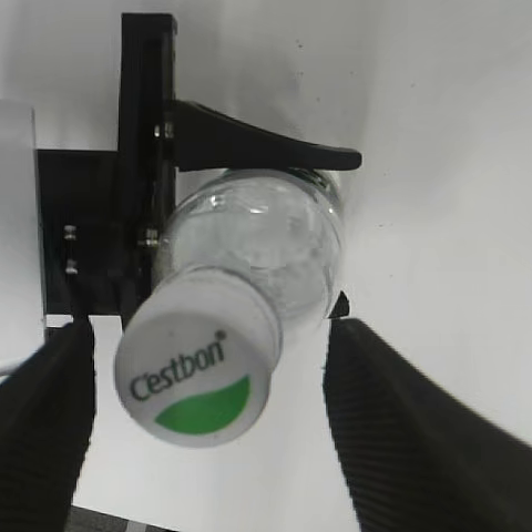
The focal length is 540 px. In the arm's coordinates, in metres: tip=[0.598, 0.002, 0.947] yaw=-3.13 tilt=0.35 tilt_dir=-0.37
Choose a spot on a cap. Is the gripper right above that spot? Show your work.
Cap: pixel (198, 364)
Spot straight below the gripper: (212, 360)
Gap right in the image ≈ 0.004 m
Gap up in the image ≈ 0.011 m
Image right, in the arm's axes = (cos(yaw), sin(yaw)) = (cos(-3.13), sin(-3.13)) = (-1.000, -0.012)
Image up, in the arm's axes = (-sin(yaw), cos(yaw)) = (0.012, -1.000)
Move = gap right · image right + gap up · image up = 0.004 · (-1.000, -0.012) + 0.011 · (0.012, -1.000) = (-0.004, -0.011) m
Target = tip + move = (0.598, 0.002) + (-0.004, -0.011) = (0.594, -0.009) m
Distance to move = √((-0.004)² + (-0.011)²) = 0.012 m
Lined up (within 0.02 m)? 0.012 < 0.02, so yes
